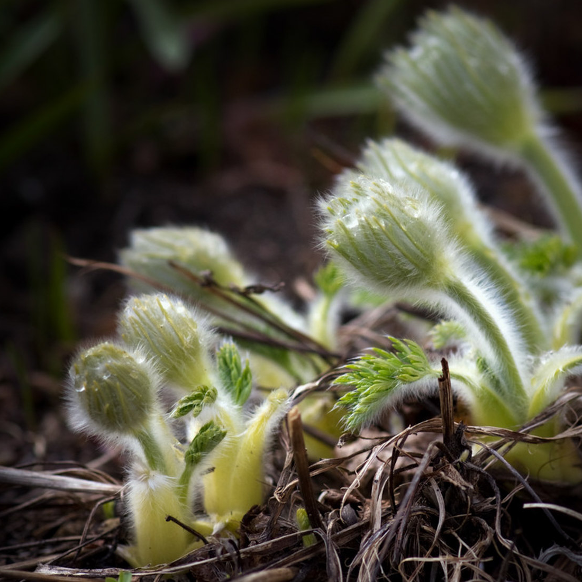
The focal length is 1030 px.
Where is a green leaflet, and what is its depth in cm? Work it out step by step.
Location: (381, 380)
Opposite edges: (345, 416), (421, 348)
Size in pixels = sqrt((421 - 345)^2 + (416 - 348)^2) = 102 px
Physical size ≈ 1.6 cm
Depth = focal length * physical size / size in pixels = 1030 * 1.6 / 102 = 16.2 cm
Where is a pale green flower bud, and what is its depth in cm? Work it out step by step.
Location: (462, 82)
Opposite edges: (401, 47), (532, 130)
Size in pixels = sqrt((532 - 401)^2 + (130 - 47)^2) = 155 px
Physical size ≈ 3.1 cm
Depth = focal length * physical size / size in pixels = 1030 * 3.1 / 155 = 20.6 cm
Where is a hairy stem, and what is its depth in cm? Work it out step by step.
Location: (493, 345)
Opposite edges: (455, 279), (523, 415)
Size in pixels = sqrt((523 - 455)^2 + (415 - 279)^2) = 152 px
Physical size ≈ 2.5 cm
Depth = focal length * physical size / size in pixels = 1030 * 2.5 / 152 = 16.9 cm
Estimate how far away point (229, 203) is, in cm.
30.4
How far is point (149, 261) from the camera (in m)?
0.19
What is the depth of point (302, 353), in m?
0.19
